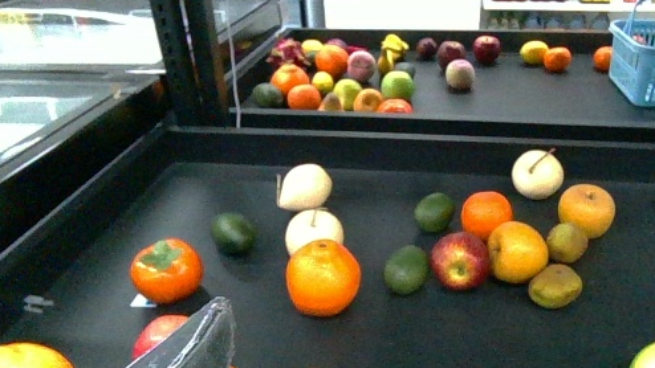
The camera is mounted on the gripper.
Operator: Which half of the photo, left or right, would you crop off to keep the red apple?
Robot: left
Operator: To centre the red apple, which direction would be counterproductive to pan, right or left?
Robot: left
